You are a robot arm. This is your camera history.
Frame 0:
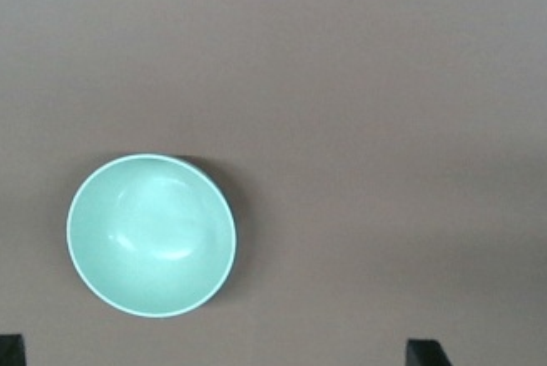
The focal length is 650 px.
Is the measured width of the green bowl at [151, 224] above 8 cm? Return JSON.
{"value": true}
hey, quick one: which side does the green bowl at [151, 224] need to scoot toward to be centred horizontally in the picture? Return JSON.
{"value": "right"}
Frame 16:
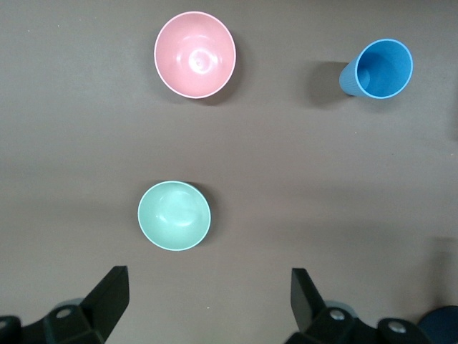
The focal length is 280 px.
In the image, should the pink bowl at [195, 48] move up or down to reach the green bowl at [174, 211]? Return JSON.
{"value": "down"}
